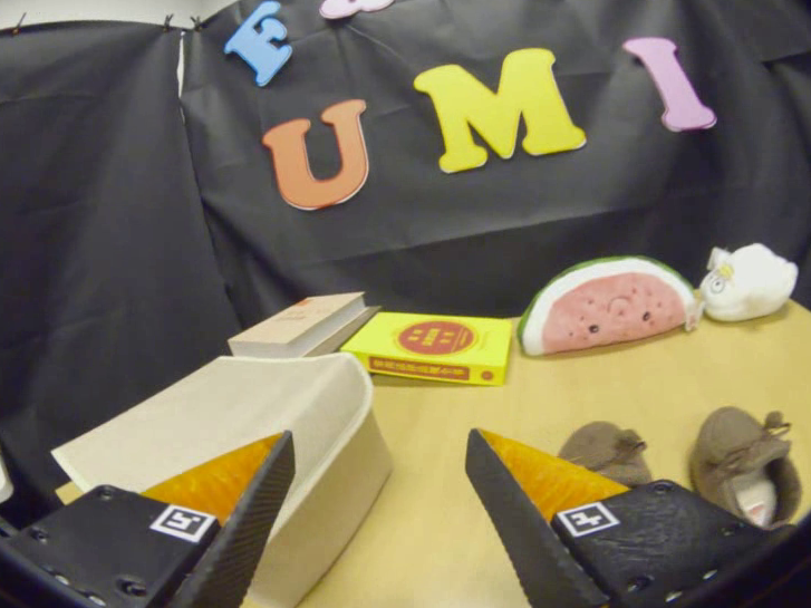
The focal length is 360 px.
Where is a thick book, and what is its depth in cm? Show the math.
Location: (415, 345)
Endpoints: (347, 342), (509, 353)
Apparent span = √((509 - 347)² + (353 - 342)²) = 162 px
Real span ≈ 25.9 cm
Depth = focal length × real span / apparent span = 360 × 25.9 / 162 = 57.6 cm
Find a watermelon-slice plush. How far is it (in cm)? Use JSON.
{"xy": [614, 300], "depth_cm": 47.3}
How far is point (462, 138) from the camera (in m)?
0.791
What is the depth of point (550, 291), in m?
0.531
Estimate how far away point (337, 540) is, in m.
0.218
